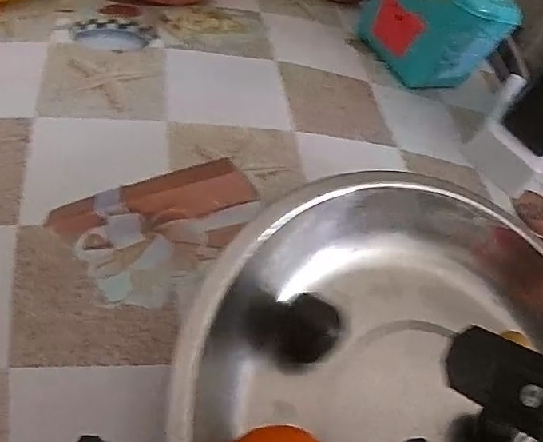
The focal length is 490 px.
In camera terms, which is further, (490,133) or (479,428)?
(490,133)

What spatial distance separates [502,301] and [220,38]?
223mm

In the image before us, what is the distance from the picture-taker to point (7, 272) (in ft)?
0.568

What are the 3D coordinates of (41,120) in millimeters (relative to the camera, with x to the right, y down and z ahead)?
(-109, -53, 217)

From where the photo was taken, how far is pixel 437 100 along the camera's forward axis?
336 millimetres

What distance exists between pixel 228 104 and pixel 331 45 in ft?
0.365

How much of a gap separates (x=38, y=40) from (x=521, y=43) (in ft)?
1.359

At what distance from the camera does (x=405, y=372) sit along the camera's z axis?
203 millimetres

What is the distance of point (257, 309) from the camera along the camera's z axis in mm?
185

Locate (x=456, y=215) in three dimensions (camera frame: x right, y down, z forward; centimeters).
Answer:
(9.1, -0.5, 23.1)

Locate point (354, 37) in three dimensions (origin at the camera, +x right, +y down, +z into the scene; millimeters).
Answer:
(62, -138, 346)

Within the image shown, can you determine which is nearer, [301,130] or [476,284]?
[476,284]

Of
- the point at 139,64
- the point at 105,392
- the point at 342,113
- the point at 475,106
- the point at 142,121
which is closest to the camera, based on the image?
the point at 105,392

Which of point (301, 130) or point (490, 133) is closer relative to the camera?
point (301, 130)

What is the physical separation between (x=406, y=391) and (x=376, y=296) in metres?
0.045

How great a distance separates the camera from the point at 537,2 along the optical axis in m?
0.471

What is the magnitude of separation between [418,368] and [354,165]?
112mm

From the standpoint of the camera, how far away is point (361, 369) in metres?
0.197

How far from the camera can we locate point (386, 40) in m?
0.324

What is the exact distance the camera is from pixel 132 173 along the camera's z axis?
21.6cm

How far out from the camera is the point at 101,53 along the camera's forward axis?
0.254 m

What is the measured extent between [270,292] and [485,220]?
4.74 inches

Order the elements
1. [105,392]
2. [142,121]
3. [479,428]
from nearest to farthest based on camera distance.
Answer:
[105,392], [479,428], [142,121]
